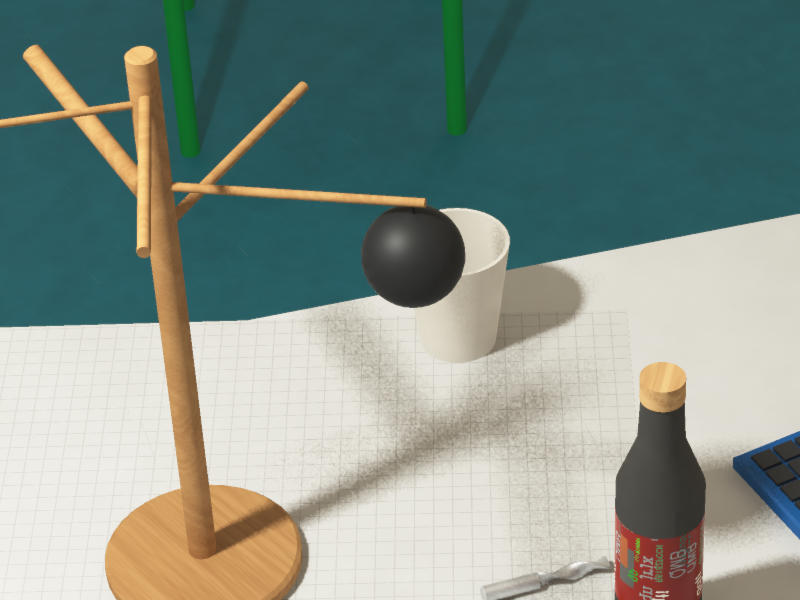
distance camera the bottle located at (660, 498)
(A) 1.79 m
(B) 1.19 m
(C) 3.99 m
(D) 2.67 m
(A) 1.79 m
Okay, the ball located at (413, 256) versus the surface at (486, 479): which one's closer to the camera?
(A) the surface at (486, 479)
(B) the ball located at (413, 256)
(B) the ball located at (413, 256)
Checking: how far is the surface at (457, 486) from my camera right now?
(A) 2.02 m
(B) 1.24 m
(A) 2.02 m
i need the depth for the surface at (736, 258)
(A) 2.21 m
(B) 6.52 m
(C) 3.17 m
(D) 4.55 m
(A) 2.21 m
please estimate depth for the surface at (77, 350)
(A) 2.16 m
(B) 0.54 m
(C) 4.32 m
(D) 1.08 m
(A) 2.16 m
